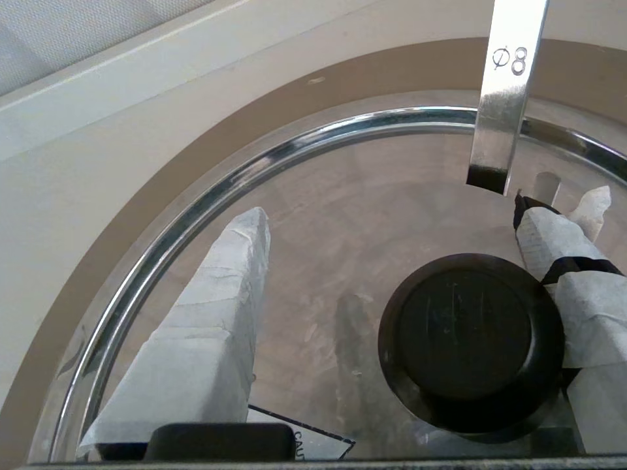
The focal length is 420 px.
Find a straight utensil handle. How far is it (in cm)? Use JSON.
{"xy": [517, 21], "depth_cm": 12.1}
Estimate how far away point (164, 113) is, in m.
0.242
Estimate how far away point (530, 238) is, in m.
0.112
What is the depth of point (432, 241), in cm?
15.9
